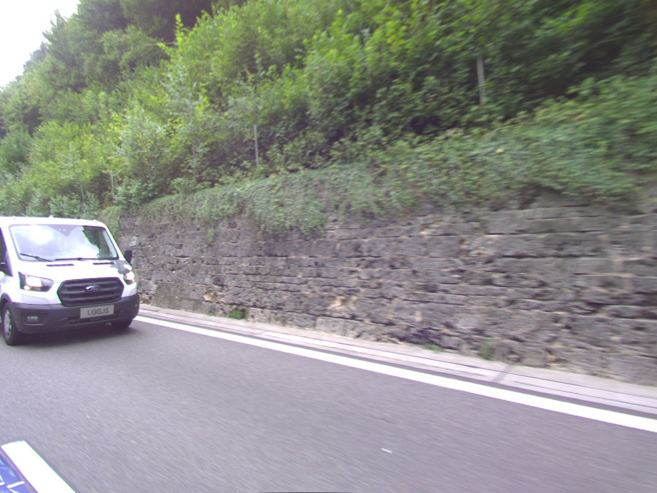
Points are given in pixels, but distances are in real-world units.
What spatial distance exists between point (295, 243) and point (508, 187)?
152 inches

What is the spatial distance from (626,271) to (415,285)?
2.46 metres

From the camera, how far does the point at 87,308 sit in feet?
26.0

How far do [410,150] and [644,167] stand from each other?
303 cm

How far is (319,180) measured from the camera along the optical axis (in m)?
7.80

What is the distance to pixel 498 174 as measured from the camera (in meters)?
5.76

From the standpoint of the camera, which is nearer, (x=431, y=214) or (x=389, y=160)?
(x=431, y=214)

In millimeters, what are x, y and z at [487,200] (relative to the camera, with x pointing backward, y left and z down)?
(-5778, -2188, -615)

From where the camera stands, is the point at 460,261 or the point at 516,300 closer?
the point at 516,300

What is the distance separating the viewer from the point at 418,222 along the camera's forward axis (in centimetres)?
636

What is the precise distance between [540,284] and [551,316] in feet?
1.31

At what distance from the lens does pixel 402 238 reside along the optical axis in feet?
21.2

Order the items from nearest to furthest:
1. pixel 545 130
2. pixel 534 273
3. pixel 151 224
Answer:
1. pixel 534 273
2. pixel 545 130
3. pixel 151 224

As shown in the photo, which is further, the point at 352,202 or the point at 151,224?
the point at 151,224

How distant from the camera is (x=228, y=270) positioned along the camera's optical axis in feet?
29.1

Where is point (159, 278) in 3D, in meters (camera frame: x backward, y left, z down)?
(-10.51, 4.44, 0.81)

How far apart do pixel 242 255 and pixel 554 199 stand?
580cm

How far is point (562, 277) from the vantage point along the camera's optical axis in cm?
496

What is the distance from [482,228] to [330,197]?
111 inches

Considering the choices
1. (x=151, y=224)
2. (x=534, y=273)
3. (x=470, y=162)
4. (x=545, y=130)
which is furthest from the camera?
(x=151, y=224)

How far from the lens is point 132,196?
475 inches

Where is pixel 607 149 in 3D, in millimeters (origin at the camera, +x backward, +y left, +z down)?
(-4998, -3277, -1104)

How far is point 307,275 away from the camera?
291 inches
